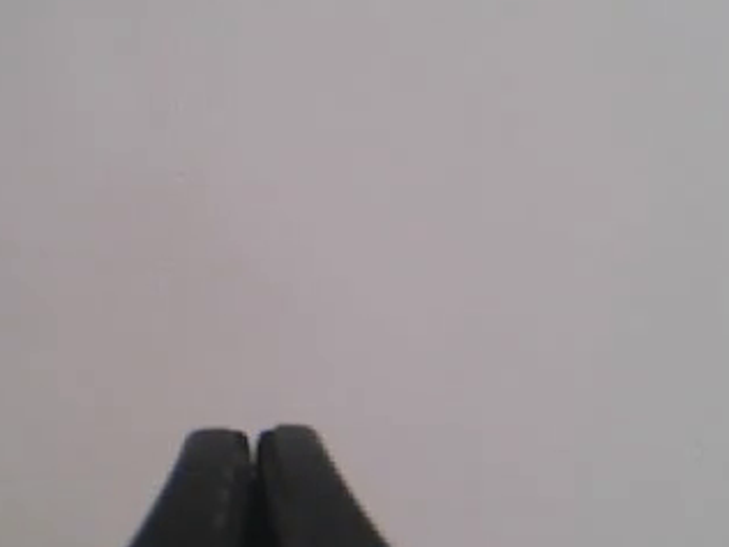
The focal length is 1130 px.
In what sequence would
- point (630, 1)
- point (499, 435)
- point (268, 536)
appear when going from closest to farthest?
point (268, 536) → point (630, 1) → point (499, 435)

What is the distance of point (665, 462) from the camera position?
674 millimetres

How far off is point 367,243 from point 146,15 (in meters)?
0.183

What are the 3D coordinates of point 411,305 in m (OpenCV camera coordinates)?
(0.027, 0.018, 0.664)

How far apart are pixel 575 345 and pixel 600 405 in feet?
0.122

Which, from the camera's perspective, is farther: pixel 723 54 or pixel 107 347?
pixel 107 347

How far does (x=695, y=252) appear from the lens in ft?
2.119

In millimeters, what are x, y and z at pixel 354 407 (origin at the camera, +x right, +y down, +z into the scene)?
(-7, 79, 680)

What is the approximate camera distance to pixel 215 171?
0.654 m

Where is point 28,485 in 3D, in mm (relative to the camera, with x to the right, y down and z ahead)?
(-210, 133, 705)

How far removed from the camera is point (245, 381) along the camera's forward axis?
2.234ft

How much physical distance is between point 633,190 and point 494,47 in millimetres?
108

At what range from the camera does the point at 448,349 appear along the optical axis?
0.668 meters

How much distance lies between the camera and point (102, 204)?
0.663m

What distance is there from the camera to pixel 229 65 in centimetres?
64.0

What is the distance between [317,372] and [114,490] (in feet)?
0.490

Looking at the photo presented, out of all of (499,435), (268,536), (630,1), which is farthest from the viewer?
(499,435)

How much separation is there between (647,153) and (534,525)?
224 millimetres

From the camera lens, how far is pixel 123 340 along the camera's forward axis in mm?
680

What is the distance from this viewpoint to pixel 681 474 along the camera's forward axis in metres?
0.675

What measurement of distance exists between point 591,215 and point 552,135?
5.0 cm

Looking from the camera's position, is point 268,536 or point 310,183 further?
point 310,183

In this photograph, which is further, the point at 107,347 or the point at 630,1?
the point at 107,347
